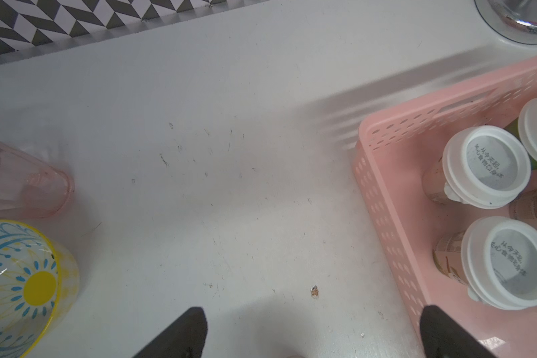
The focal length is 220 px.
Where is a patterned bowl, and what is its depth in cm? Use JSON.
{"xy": [33, 279], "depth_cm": 23.1}
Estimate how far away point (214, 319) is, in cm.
23.9
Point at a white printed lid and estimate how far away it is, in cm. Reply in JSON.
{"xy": [487, 163], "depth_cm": 21.3}
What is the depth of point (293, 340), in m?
0.238
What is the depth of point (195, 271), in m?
0.249
